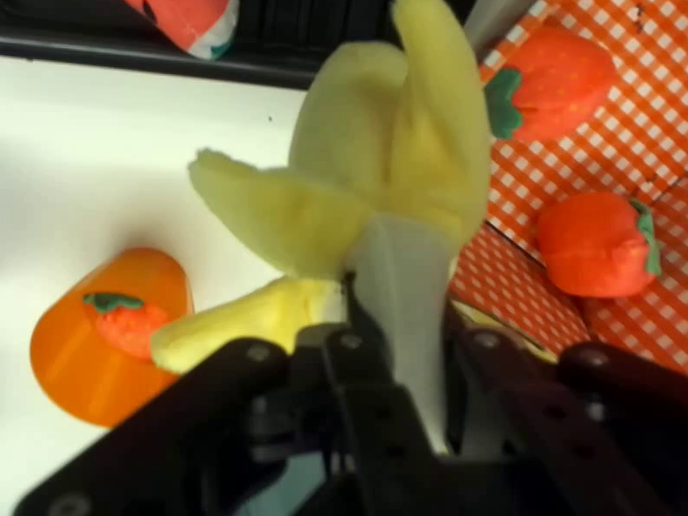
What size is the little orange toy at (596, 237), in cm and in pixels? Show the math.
Physical size ≈ 4.9 cm
Edges: (592, 193), (603, 297)
Size in the image = √((603 − 592)² + (297 − 193)²) = 105 px
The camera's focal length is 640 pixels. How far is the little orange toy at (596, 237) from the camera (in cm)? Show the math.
Distance from the camera = focal length × physical size ÷ size in the image = 640 × 4.9 ÷ 105 = 29.9 cm
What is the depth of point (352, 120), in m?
0.17
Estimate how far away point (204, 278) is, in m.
0.37
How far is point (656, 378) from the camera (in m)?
0.11
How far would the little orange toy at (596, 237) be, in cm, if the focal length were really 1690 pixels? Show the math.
Distance from the camera = focal length × physical size ÷ size in the image = 1690 × 4.9 ÷ 105 = 78.9 cm
